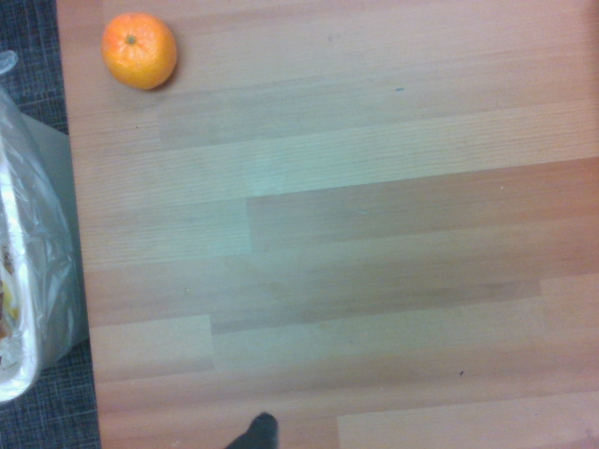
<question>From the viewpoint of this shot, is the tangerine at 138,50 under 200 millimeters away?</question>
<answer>No</answer>
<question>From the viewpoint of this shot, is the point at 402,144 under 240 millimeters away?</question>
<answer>No</answer>
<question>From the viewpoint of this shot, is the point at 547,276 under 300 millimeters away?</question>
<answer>No</answer>
